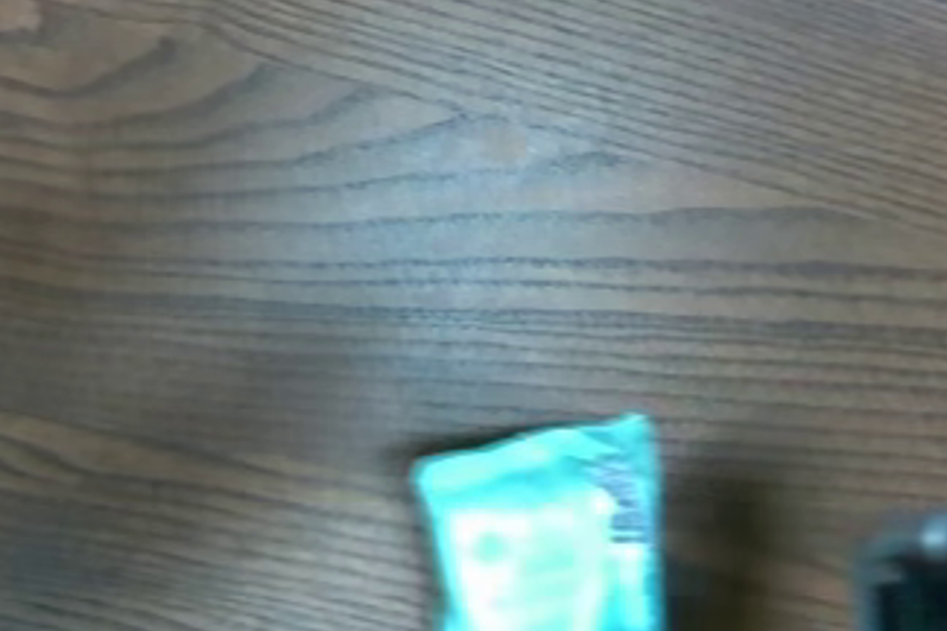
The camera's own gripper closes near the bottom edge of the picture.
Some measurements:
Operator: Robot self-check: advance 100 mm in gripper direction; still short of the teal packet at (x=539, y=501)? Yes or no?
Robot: Yes
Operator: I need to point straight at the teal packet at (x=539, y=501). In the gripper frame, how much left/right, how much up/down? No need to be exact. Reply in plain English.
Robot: To line the gripper up with the teal packet at (x=539, y=501) in its own frame, it should move 32 mm right and 121 mm down.
